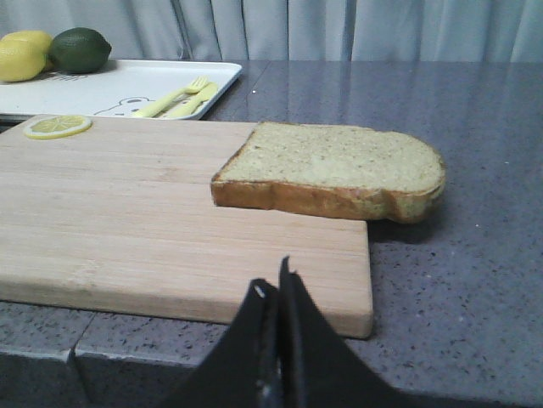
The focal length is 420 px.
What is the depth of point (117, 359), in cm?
18.9
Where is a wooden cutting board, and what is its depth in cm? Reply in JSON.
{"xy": [127, 213], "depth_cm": 26.1}
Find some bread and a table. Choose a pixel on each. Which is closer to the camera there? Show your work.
Bread: at (331, 169), depth ~ 27.5 cm
Table: at (476, 281), depth ~ 22.5 cm
Comparison: 22.5 < 27.5
Answer: table
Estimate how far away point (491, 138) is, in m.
0.41
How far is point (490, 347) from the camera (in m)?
0.19
